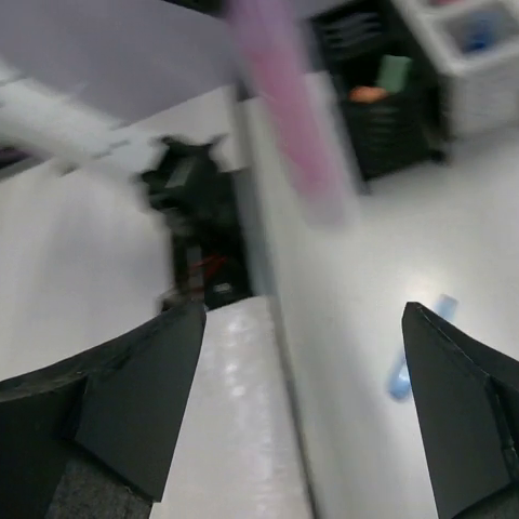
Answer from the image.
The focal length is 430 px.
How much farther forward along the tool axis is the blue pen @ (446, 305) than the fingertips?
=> 6.3 in forward.
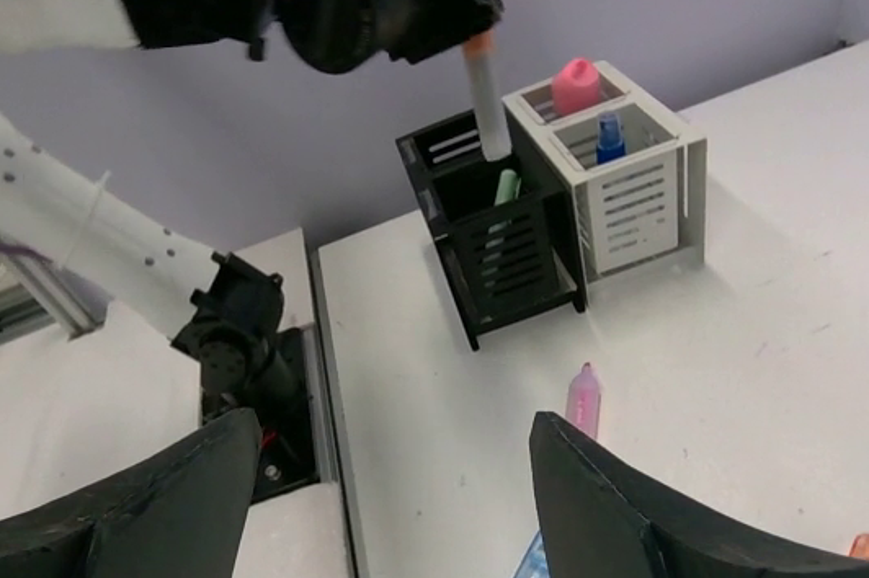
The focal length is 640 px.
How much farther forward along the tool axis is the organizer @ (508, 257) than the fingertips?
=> 12.4 in forward.
